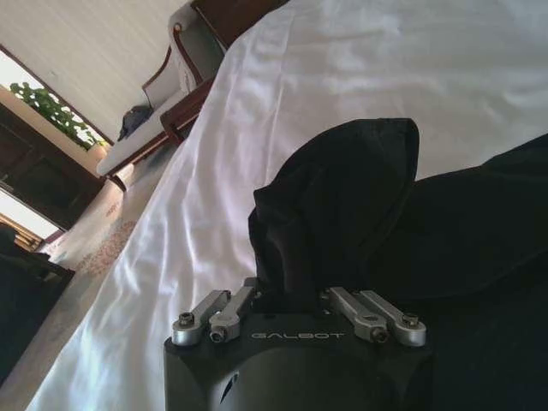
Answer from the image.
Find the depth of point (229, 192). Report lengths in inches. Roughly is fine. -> It's roughly 20 in from the lens.
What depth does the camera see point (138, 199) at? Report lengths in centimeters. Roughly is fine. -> 322 cm.
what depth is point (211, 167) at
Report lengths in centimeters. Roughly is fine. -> Maybe 61 cm.
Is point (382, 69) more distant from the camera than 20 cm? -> Yes.
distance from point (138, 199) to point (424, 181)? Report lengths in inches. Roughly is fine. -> 129 in
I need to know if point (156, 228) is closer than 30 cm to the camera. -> No.
